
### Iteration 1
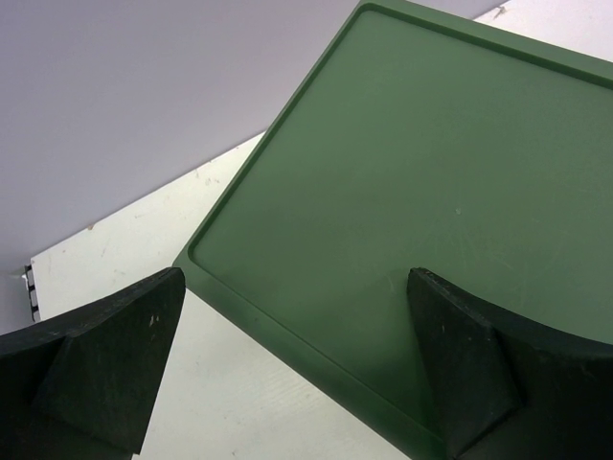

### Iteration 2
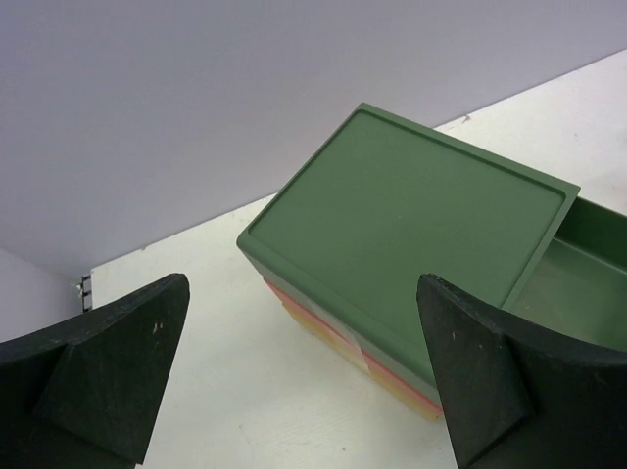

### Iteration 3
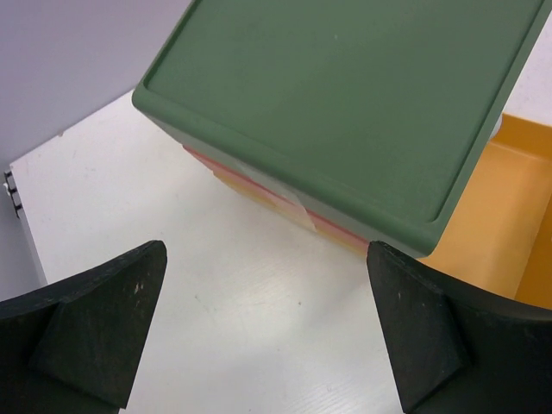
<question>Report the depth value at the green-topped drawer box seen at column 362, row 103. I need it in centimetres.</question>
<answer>Roughly 19.0 cm from the viewpoint.</answer>
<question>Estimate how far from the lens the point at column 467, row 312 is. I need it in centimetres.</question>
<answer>Looks like 7.0 cm.</answer>
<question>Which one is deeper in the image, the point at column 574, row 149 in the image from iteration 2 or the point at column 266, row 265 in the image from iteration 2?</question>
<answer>It would be the point at column 574, row 149 in the image from iteration 2.</answer>
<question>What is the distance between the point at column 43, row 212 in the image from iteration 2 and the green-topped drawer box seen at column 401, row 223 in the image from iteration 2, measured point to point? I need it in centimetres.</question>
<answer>Around 45.7 cm.</answer>
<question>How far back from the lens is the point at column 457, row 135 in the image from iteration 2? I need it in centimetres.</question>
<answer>Close to 60.3 cm.</answer>
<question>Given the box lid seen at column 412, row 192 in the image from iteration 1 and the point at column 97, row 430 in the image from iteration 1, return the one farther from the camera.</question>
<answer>The box lid seen at column 412, row 192 in the image from iteration 1 is the more distant one.</answer>
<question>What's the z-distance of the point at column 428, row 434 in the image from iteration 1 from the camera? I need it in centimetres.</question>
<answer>It's 13.5 cm away.</answer>
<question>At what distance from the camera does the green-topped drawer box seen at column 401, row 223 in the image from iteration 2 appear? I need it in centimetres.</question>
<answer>Close to 29.7 cm.</answer>
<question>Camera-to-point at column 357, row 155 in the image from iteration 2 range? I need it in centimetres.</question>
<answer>Approximately 33.9 cm.</answer>
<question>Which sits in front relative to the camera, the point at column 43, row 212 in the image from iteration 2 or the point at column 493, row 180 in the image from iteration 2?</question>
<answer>That's the point at column 493, row 180 in the image from iteration 2.</answer>
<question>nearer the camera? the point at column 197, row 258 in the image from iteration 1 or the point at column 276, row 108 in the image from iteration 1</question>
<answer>That's the point at column 197, row 258 in the image from iteration 1.</answer>
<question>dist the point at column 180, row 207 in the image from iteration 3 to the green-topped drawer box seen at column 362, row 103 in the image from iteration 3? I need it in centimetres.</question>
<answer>Looks like 29.7 cm.</answer>
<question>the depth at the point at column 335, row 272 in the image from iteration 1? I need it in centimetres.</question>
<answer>The depth is 16.2 cm.</answer>
